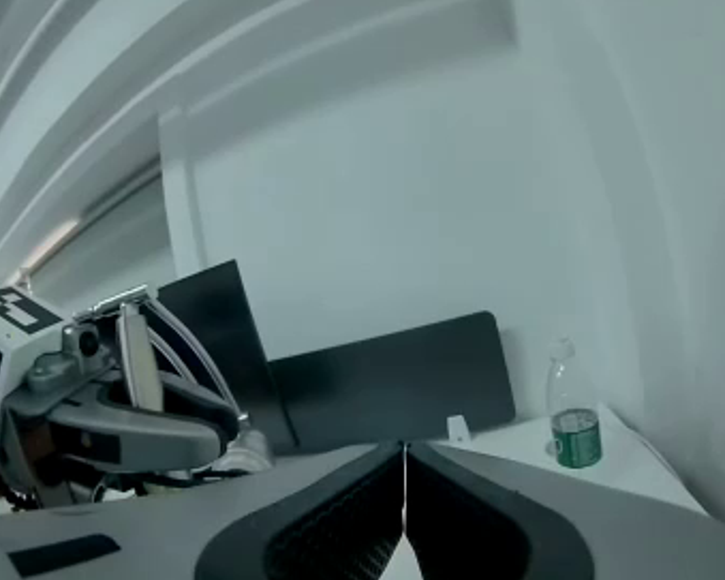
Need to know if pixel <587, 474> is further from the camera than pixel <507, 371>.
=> no
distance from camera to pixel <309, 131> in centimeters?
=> about 69.6 centimeters
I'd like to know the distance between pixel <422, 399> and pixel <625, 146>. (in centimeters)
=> about 59.1 centimeters
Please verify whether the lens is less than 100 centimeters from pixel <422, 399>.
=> yes
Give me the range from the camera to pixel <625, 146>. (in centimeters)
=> about 40.5 centimeters
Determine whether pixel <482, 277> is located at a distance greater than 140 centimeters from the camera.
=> no
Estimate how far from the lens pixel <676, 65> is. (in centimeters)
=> about 23.9 centimeters
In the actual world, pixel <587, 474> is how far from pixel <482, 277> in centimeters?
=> about 39.0 centimeters
